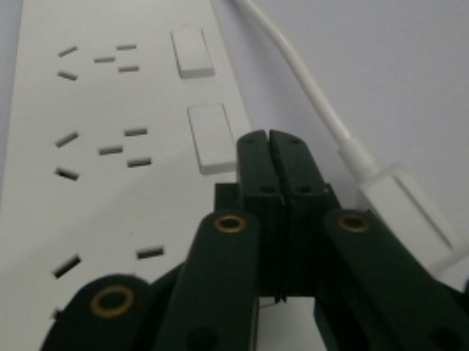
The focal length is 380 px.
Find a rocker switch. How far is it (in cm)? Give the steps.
Pixel: (210, 137)
Edge pixels: (195, 142), (231, 134)
Size in pixels = sqrt((231 - 195)^2 + (142 - 134)^2) = 37 px
Real size: about 1.3 cm
Distance = focal length * real size / size in pixels = 380 * 1.3 / 37 = 13.4 cm
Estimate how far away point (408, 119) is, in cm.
18.4
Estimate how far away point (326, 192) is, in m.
0.079
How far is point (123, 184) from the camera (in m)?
0.122
